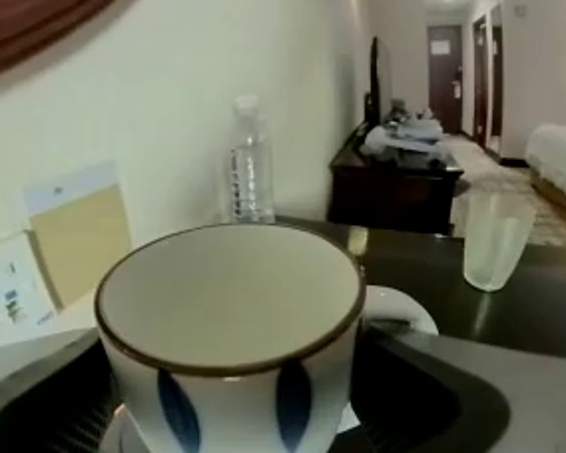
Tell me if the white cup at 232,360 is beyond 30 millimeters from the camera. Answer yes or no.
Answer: Yes
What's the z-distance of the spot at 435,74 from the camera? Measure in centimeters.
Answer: Approx. 390.4 centimeters
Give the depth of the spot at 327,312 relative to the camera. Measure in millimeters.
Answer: Approx. 94 millimeters
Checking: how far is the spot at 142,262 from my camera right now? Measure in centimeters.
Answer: Approx. 10.1 centimeters
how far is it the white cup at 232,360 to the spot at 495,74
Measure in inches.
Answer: Approx. 195.7 inches
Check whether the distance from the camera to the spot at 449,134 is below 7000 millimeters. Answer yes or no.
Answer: Yes
